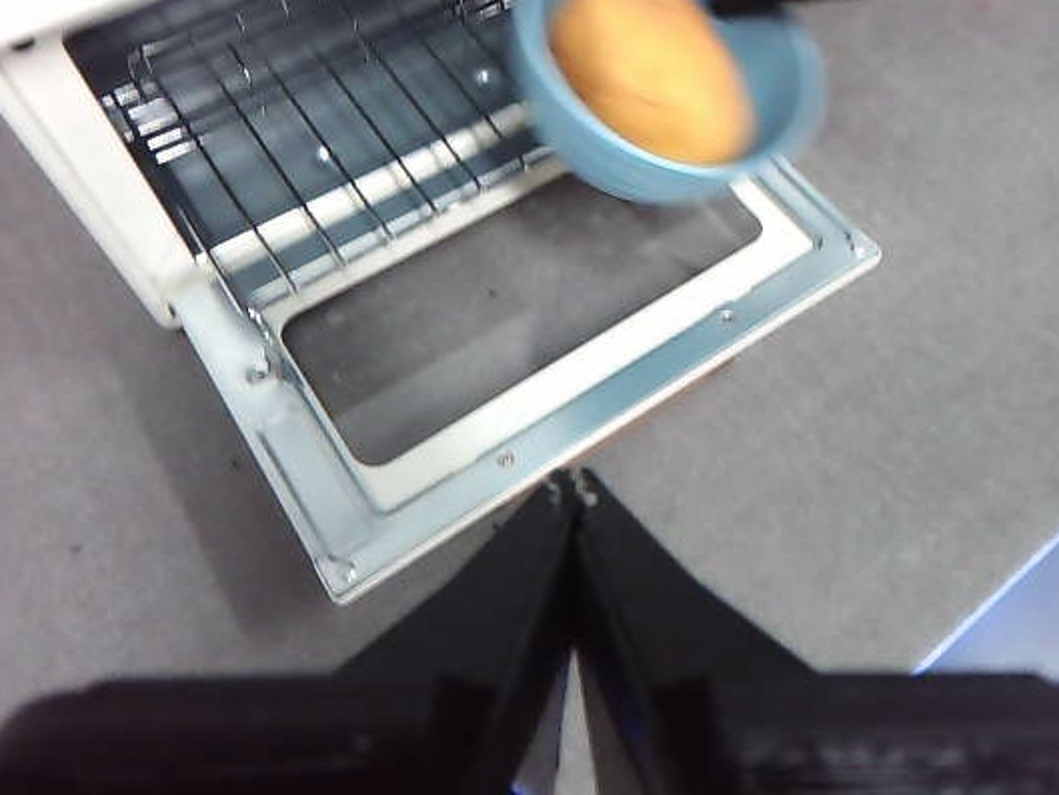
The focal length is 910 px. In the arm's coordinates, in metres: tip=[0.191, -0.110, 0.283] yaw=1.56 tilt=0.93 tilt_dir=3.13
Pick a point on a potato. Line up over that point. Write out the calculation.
Potato: pixel (639, 49)
Spot straight below the gripper: (579, 776)
Error right in the picture ~ 0.027 m
Error up in the picture ~ 0.246 m
Picture right, in the arm's axes = (cos(yaw), sin(yaw)) = (cos(1.56), sin(1.56)) = (0.011, 1.000)
Picture up, in the arm's axes = (-sin(yaw), cos(yaw)) = (-1.000, 0.011)
Move = error right * picture right + error up * picture up = 0.027 * (0.011, 1.000) + 0.246 * (-1.000, 0.011) = (-0.246, 0.030) m
Goal = tip + move = (0.191, -0.110) + (-0.246, 0.030) = (-0.055, -0.080) m
Length of the move = sqrt((-0.246)**2 + 0.030**2) = 0.248 m
Lined up already (within 0.02 m)? 0.248 >= 0.02, so no
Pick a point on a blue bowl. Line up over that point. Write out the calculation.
Blue bowl: pixel (777, 55)
Spot straight below the gripper: (579, 776)
Error right in the picture ~ 0.088 m
Error up in the picture ~ 0.262 m
Picture right, in the arm's axes = (cos(yaw), sin(yaw)) = (cos(1.56), sin(1.56)) = (0.011, 1.000)
Picture up, in the arm's axes = (-sin(yaw), cos(yaw)) = (-1.000, 0.011)
Move = error right * picture right + error up * picture up = 0.088 * (0.011, 1.000) + 0.262 * (-1.000, 0.011) = (-0.261, 0.091) m
Goal = tip + move = (0.191, -0.110) + (-0.261, 0.091) = (-0.070, -0.019) m
Length of the move = sqrt((-0.261)**2 + 0.091**2) = 0.276 m
Lined up already (within 0.02 m)? 0.276 >= 0.02, so no
